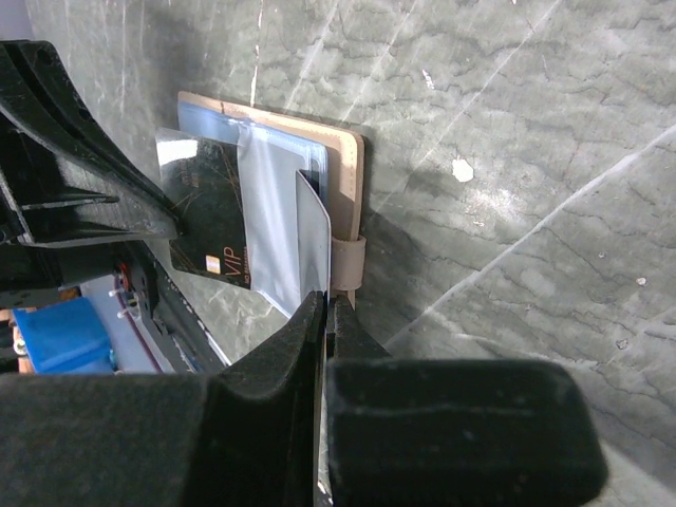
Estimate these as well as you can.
**Which is closer: the point at 168,145, the point at 528,155?**
point at 528,155

**The point at 18,186 and the point at 510,287: which is further from the camera?**
point at 18,186

**With the point at 455,48 as zero, what's the depth of the point at 364,121 (centimetres)? Just the number.**
3.3

**Judging from the image, how far is the point at 18,186 from the point at 528,155 (centimetres)? Just the number.**
24.0

**From the camera, how far is the point at 282,298 (centimetres)? Just the number.**
21.1

